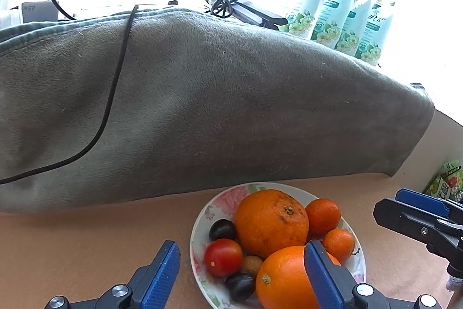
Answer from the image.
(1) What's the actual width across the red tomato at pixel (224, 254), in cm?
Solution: 3.1 centimeters wide.
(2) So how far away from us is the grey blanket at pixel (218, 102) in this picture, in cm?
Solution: Somewhere near 18.1 centimeters.
